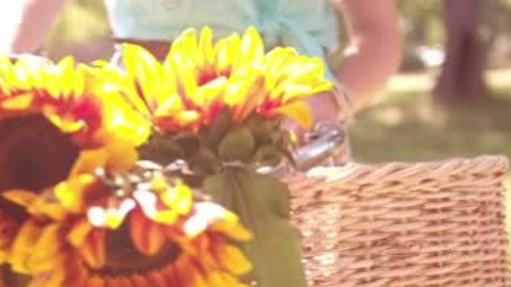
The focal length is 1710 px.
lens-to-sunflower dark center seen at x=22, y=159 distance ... 42.1 inches
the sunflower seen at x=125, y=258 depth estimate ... 41.8 inches
